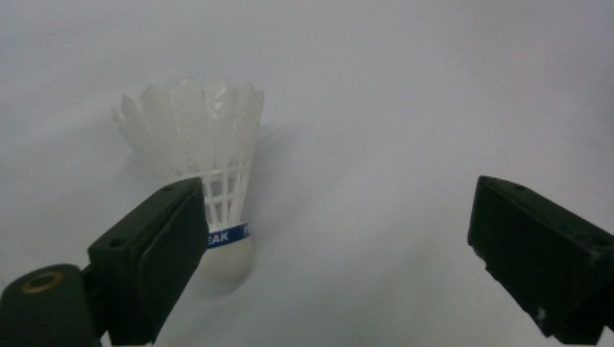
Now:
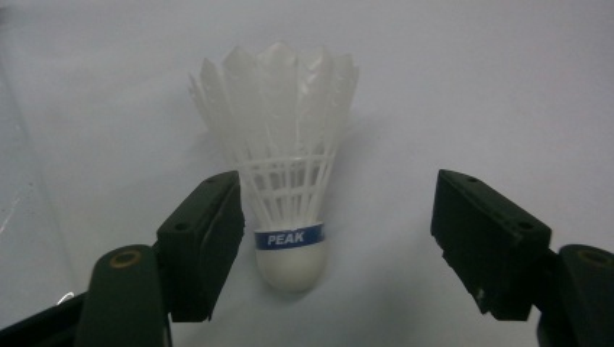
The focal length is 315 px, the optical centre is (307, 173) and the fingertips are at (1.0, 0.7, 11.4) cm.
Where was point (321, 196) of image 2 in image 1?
[241, 200]
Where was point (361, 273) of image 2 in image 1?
[286, 261]
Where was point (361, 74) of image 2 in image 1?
[266, 94]
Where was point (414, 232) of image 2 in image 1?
[331, 221]
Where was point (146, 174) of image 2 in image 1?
[78, 196]
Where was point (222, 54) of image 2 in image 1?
[138, 89]
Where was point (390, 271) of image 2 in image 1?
[311, 256]
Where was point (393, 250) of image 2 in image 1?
[313, 239]
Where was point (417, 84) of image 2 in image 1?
[323, 95]
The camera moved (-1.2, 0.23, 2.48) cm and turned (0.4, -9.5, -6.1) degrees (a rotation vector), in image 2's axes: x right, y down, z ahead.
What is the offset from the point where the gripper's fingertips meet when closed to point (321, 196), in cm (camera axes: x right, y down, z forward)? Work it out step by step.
Match in image 1: (241, 200)
Lens distortion: small
Without the rotation = (241, 200) rotated by (-0.4, 9.5, 6.1) degrees = (292, 197)
Parallax in x = 292 − 321 = -29 px
Pixels from centre = 292 − 307 = -15 px
Depth = (focal length × move right − pixels from centre × move ahead) ÷ parallax = (315 × (-1.2) − (-15) × 2.48) ÷ (-29) = (-378 − (-37.2)) ÷ (-29) = -340.8 ÷ (-29) = 11.8 cm
Right of the camera = (x − centre x) × depth ÷ focal length = (321 − 307) × 11.8 ÷ 315 = 0.5 cm
Down from the camera = (y − centre y) × depth ÷ focal length = (196 − 173) × 11.8 ÷ 315 = 0.9 cm
From the fingertips = (right, down, depth) − fingertips = (0.5, 0.9, 11.8) − (1.0, 0.7, 11.4) = (-0.5, 0.2, 0.4) cm
Between the fingers? yes
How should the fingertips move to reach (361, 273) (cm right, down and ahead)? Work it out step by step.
Match in image 1: (286, 261)
Lens distortion: small
Without the rotation = (286, 261) rotated by (-0.4, 9.5, 6.1) degrees = (329, 263)
Parallax in x = 329 − 361 = -32 px
Pixels from centre = 329 − 307 = 22 px
Depth = (focal length × move right − pixels from centre × move ahead) ÷ parallax = (315 × (-1.2) − 22 × 2.48) ÷ (-32) = (-378 − 54.56) ÷ (-32) = -432.56 ÷ (-32) = 13.5 cm
Right of the camera = (x − centre x) × depth ÷ focal length = (361 − 307) × 13.5 ÷ 315 = 2.3 cm
Down from the camera = (y − centre y) × depth ÷ focal length = (273 − 173) × 13.5 ÷ 315 = 4.3 cm
From the fingertips = (right, down, depth) − fingertips = (2.3, 4.3, 13.5) − (1.0, 0.7, 11.4) = (1.3, 3.6, 2.1) cm
Between the fingers? no
